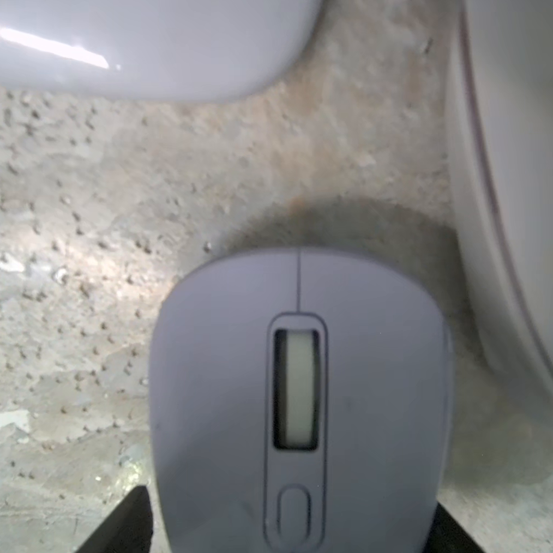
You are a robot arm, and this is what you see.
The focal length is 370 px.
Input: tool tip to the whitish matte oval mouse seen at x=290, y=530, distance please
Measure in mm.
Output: 28 mm.
